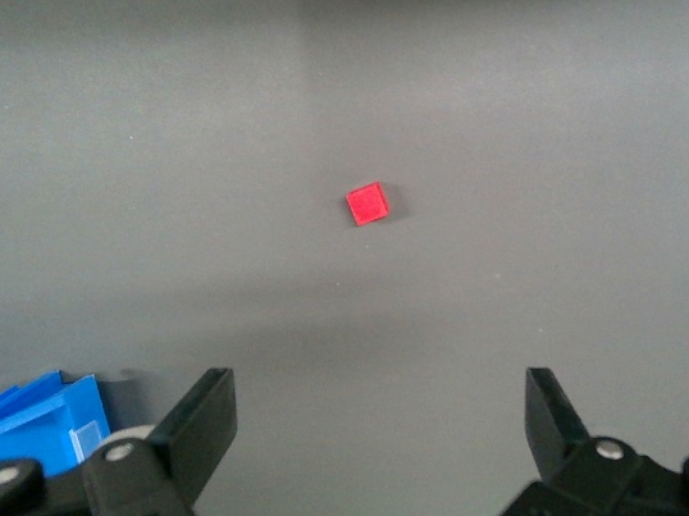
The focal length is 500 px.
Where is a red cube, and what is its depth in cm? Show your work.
Pixel: (366, 200)
Endpoints: (362, 188), (374, 220)
Size in pixels = sqrt((374 - 362)**2 + (220 - 188)**2) = 34 px
True size ~ 3.9 cm
Depth = focal length * true size / size in pixels = 500 * 3.9 / 34 = 57.4 cm
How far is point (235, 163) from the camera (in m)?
0.57
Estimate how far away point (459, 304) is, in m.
0.59
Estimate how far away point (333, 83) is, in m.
0.56
